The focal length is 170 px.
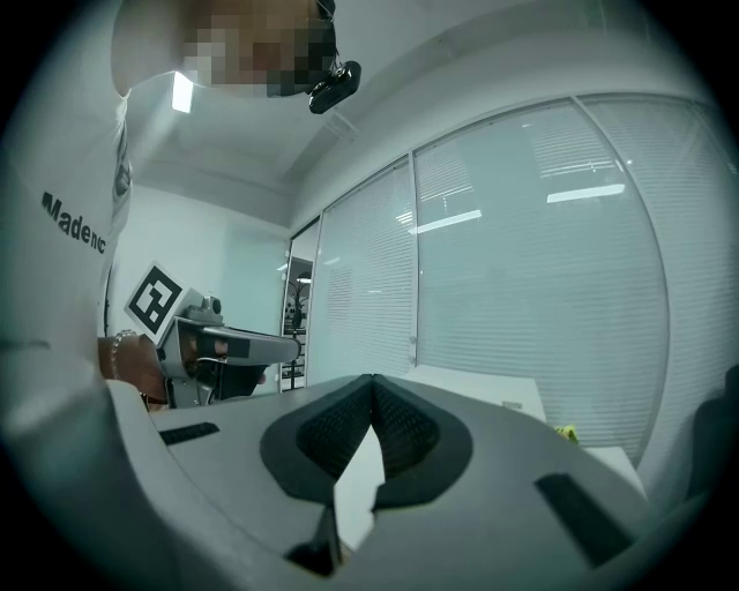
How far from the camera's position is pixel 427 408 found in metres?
0.068

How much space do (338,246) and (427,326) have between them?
3.203 ft

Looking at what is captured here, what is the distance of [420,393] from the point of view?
0.082 metres

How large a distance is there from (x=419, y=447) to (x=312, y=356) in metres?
1.551

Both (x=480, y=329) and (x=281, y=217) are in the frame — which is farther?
(x=281, y=217)

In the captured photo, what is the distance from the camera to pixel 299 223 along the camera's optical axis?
207.5 cm

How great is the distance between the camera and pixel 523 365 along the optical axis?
0.474 meters

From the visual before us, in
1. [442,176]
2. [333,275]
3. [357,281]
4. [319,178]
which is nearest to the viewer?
[442,176]

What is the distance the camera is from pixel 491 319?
587mm

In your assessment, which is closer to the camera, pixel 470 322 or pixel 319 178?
pixel 470 322

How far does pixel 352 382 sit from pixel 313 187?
98.82 inches

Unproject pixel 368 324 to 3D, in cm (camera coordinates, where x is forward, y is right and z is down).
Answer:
(103.5, -1.1, 18.7)

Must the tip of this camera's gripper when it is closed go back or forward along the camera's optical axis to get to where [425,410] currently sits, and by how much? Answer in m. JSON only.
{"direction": "back", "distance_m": 0.040}

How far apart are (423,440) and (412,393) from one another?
0.079 ft

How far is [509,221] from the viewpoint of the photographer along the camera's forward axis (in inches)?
22.33

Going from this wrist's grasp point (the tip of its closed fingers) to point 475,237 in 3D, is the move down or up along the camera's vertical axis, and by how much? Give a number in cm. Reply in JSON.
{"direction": "up", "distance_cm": 29.7}

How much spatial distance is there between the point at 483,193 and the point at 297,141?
240.6cm

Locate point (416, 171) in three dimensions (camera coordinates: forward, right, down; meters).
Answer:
(0.938, 0.283, -0.764)

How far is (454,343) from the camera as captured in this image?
674mm

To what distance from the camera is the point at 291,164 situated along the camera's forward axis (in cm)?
207.2

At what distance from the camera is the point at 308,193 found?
2.075 meters

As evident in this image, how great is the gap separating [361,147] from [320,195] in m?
0.698

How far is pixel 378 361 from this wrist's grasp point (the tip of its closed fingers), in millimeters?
897

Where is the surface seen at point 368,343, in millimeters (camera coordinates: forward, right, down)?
(1012, -11, 295)

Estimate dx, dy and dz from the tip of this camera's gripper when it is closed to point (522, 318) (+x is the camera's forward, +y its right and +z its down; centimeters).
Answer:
(40.0, 55.1, 3.4)

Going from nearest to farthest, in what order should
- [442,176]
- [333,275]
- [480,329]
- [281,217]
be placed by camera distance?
[480,329] → [442,176] → [333,275] → [281,217]

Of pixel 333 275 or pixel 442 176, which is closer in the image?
pixel 442 176
